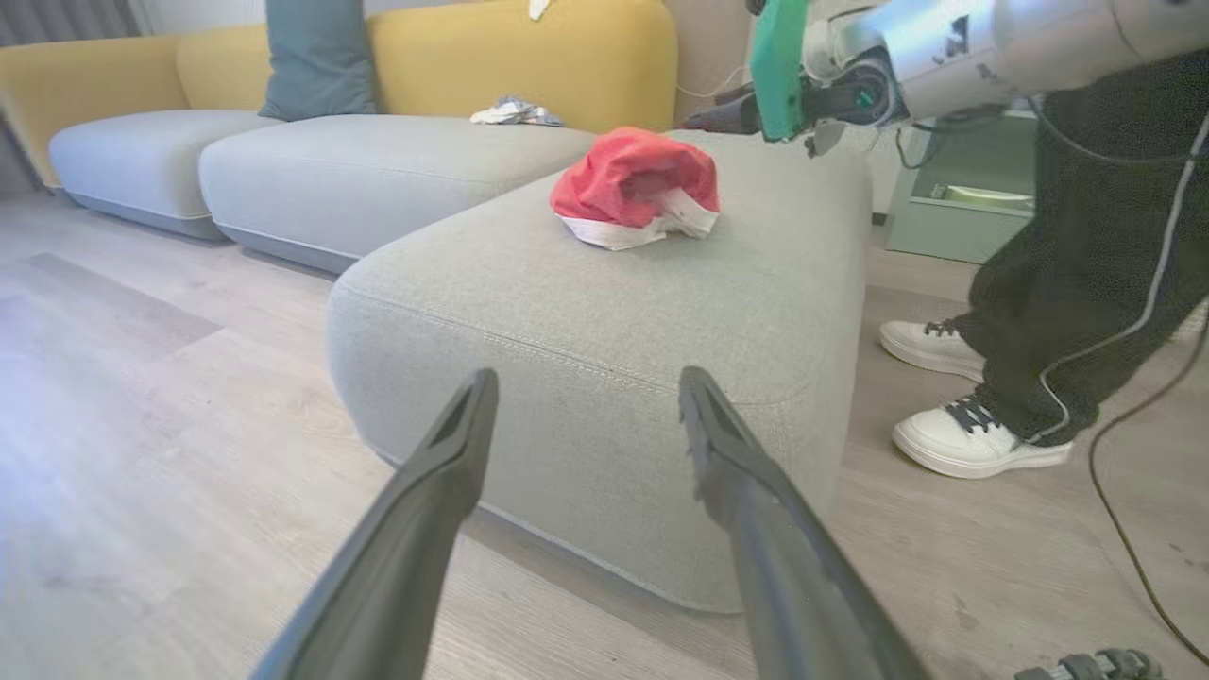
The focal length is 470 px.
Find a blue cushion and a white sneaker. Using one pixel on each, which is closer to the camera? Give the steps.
Blue cushion: at (321, 83), depth ≈ 152.7 cm
White sneaker: at (955, 440), depth ≈ 70.0 cm
Compare the depths: 70.0 < 152.7
Closer: white sneaker
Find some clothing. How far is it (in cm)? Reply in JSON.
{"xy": [1060, 289], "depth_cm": 60.1}
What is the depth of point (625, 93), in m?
1.30
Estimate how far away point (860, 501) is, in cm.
67.3
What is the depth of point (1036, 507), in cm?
65.4
